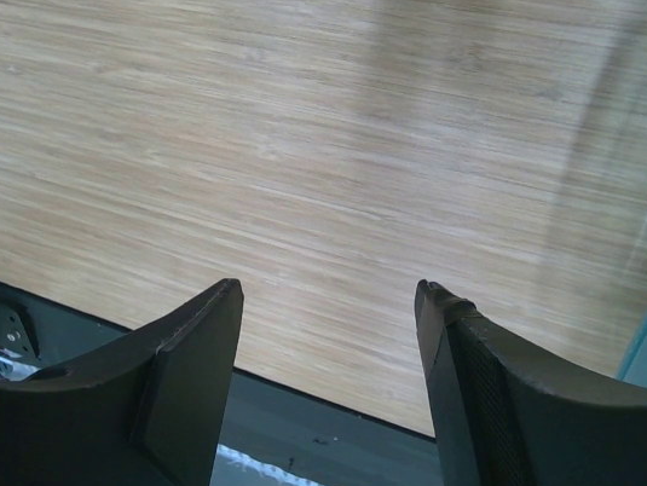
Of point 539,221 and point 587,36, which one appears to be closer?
point 587,36

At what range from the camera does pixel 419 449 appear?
0.343 metres

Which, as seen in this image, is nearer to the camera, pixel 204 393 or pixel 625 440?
pixel 625 440

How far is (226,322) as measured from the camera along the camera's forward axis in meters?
0.127

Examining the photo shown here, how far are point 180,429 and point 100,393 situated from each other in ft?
0.115

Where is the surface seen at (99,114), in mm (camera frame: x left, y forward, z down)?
(132, 278, -76)

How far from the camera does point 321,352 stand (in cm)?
32.5

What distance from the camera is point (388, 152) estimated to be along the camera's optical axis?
0.226m

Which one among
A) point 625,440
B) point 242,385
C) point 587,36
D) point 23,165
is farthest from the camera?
point 242,385

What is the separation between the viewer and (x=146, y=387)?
0.252 ft

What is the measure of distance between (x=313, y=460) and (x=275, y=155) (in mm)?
271

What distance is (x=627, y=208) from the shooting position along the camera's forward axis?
0.654ft

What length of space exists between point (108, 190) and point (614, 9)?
11.48 inches

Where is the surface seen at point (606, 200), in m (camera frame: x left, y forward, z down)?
(-0.123, 0.201, -0.019)

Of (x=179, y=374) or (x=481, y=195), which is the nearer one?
(x=179, y=374)

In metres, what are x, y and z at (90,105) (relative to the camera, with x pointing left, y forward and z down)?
(0.137, 0.277, -0.081)

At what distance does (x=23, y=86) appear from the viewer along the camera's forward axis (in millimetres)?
288

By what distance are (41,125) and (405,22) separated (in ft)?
0.789

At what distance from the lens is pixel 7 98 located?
298mm

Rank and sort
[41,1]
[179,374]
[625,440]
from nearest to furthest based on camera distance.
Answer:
1. [625,440]
2. [179,374]
3. [41,1]

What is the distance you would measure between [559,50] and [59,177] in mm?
308

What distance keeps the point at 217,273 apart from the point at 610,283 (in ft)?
0.751

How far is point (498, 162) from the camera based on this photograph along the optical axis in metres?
0.209
